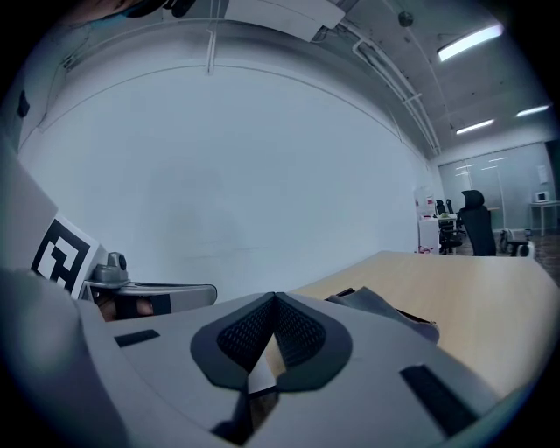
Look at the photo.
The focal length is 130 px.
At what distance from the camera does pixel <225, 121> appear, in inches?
About 19.0 in

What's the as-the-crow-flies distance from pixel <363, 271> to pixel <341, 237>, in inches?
About 8.3 in

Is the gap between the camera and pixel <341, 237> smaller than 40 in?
Yes

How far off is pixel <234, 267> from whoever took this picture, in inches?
About 18.4 in

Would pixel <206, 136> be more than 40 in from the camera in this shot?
No

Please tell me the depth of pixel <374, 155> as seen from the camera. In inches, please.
About 36.1 in

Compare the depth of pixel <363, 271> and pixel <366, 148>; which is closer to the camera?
Pixel <363, 271>

